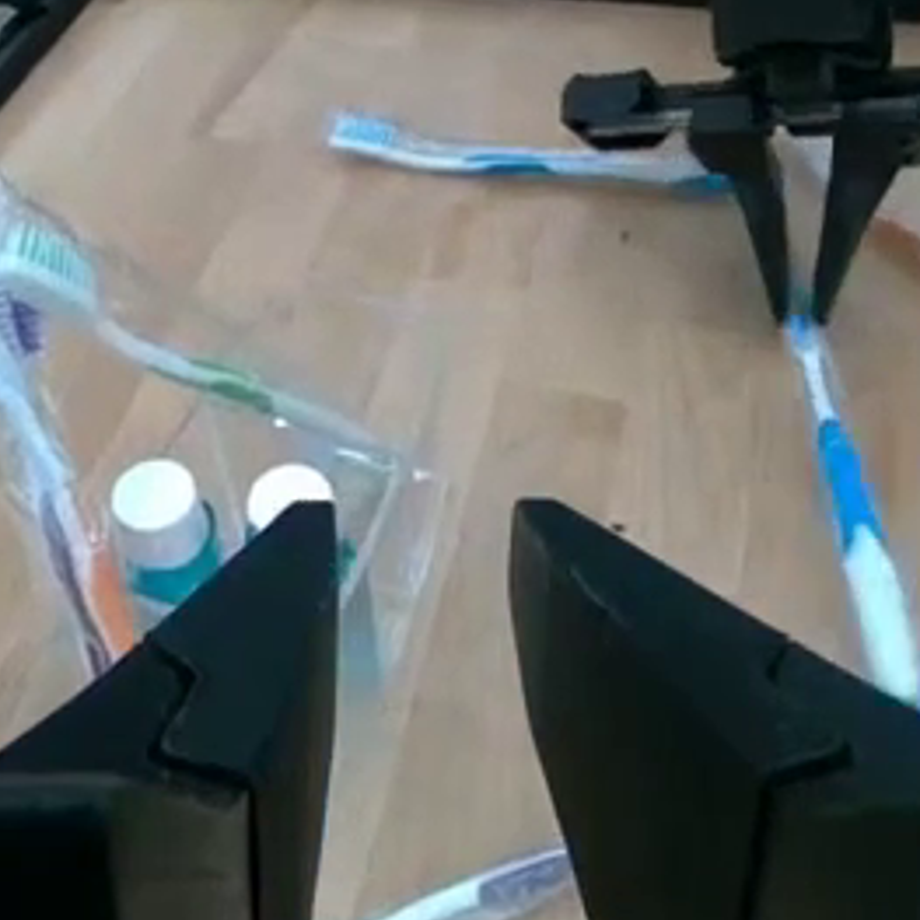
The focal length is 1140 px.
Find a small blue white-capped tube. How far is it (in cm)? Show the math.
Location: (166, 519)
Edge pixels: (121, 552), (214, 523)
Size in pixels = sqrt((214 - 121)^2 + (552 - 523)^2) = 97 px
Real size: about 2.5 cm
Distance from the camera = focal length * real size / size in pixels = 1140 * 2.5 / 97 = 29.4 cm
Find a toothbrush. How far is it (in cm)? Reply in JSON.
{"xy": [872, 575], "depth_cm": 35.4}
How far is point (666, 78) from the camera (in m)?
0.560
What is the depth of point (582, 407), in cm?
42.5
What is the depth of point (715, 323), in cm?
44.5
